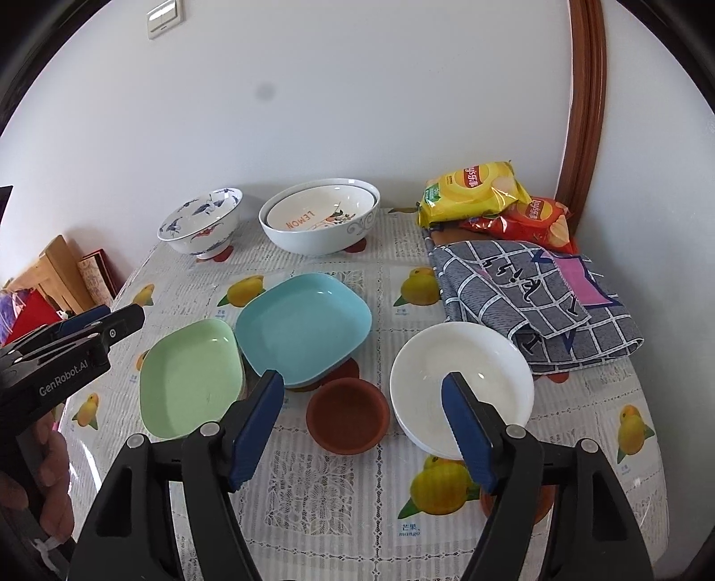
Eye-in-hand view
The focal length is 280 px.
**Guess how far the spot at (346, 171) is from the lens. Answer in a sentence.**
The spot at (346, 171) is at a depth of 49.1 centimetres.

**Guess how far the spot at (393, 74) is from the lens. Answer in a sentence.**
The spot at (393, 74) is at a depth of 35.4 centimetres.

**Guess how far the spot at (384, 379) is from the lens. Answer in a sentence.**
The spot at (384, 379) is at a depth of 27.5 centimetres.

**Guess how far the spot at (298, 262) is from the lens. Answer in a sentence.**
The spot at (298, 262) is at a depth of 41.9 centimetres.

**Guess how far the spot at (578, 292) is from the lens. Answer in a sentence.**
The spot at (578, 292) is at a depth of 28.3 centimetres.

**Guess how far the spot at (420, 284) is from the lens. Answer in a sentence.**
The spot at (420, 284) is at a depth of 36.0 centimetres.

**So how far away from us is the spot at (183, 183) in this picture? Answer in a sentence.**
The distance between the camera and the spot at (183, 183) comes out to 47.9 centimetres.

